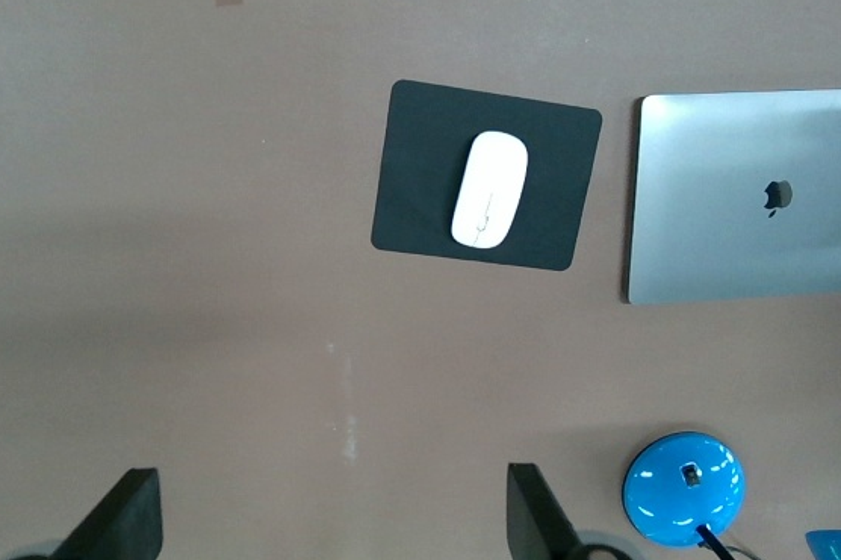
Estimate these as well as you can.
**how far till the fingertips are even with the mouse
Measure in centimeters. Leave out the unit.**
40.0

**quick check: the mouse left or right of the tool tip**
right

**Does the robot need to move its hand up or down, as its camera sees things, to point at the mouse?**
up

